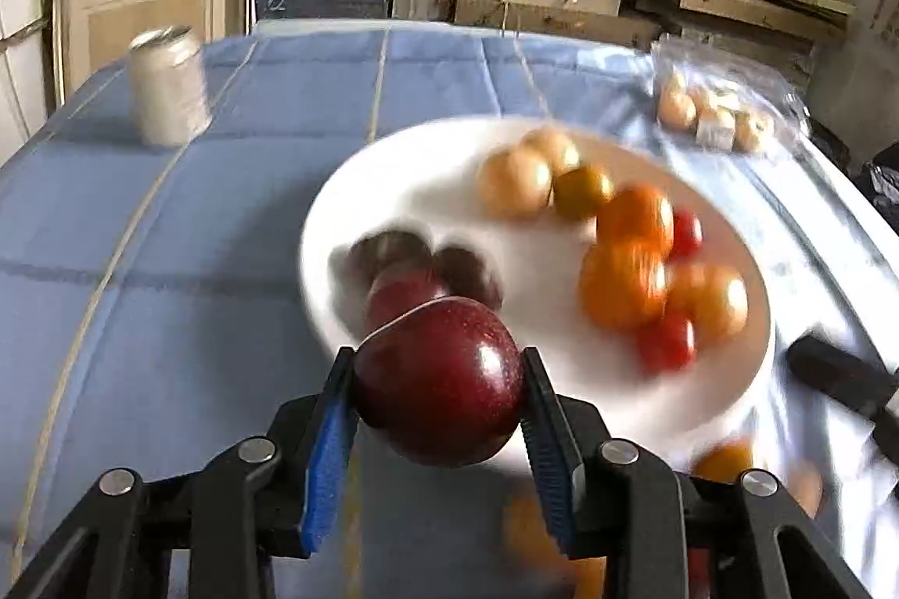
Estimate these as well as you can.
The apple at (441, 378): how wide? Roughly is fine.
4 centimetres or so.
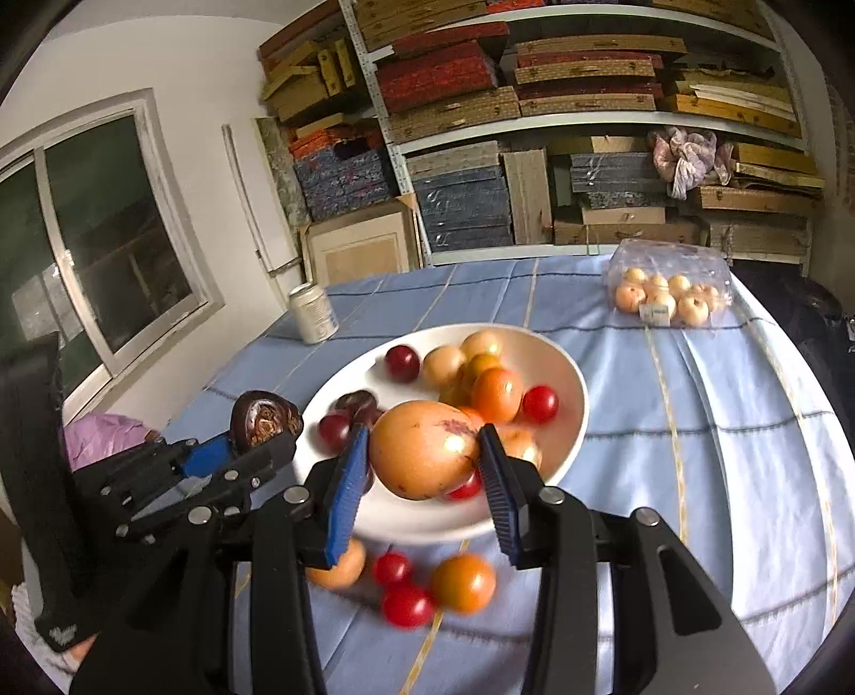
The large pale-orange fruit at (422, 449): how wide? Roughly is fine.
4 centimetres or so.
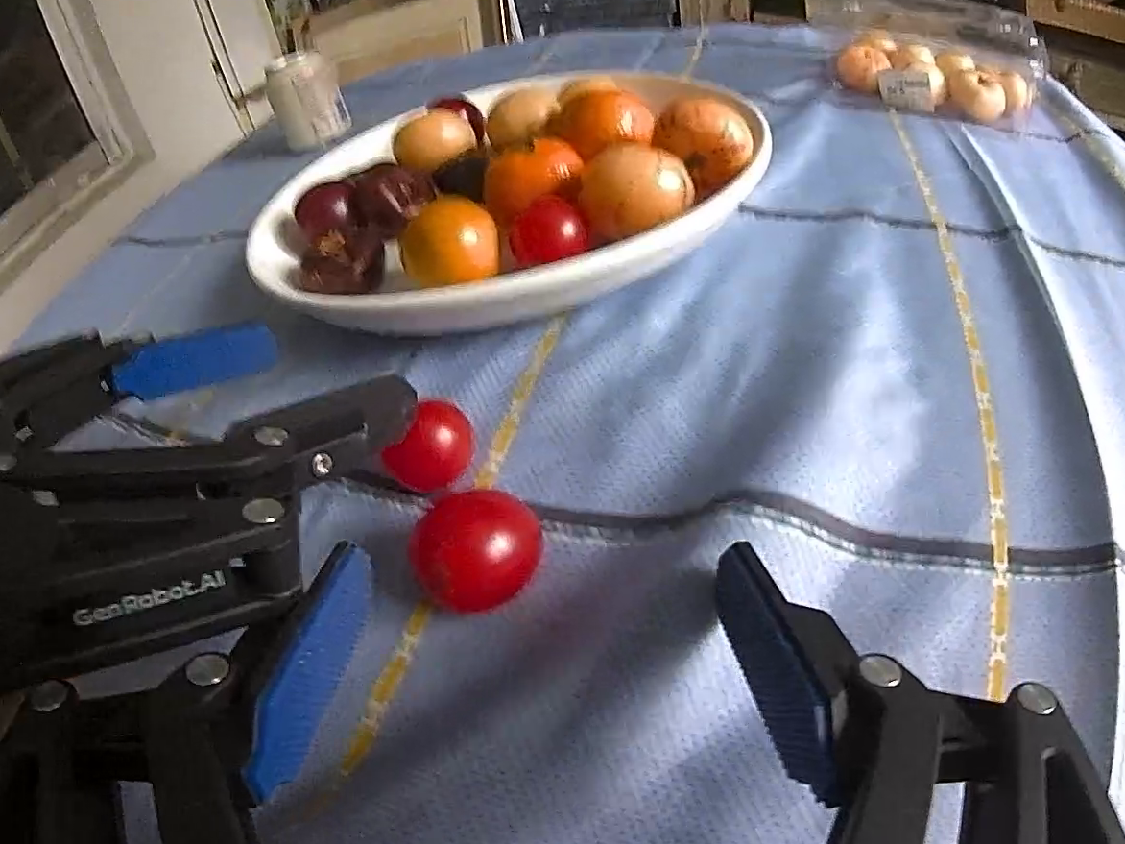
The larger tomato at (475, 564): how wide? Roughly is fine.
3 centimetres or so.
